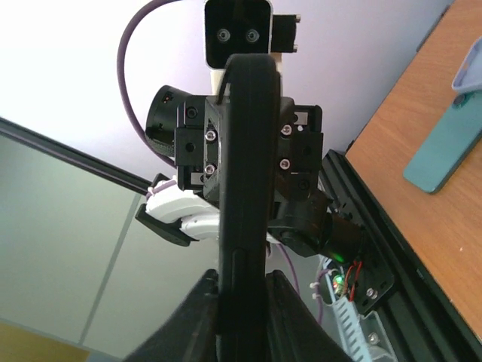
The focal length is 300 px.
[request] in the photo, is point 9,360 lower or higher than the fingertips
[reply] Lower.
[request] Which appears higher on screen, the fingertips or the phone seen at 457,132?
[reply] The phone seen at 457,132.
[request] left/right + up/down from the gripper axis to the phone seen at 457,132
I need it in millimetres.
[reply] Right: 255 mm / down: 39 mm.
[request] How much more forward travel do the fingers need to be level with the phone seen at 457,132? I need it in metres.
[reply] 0.270 m.
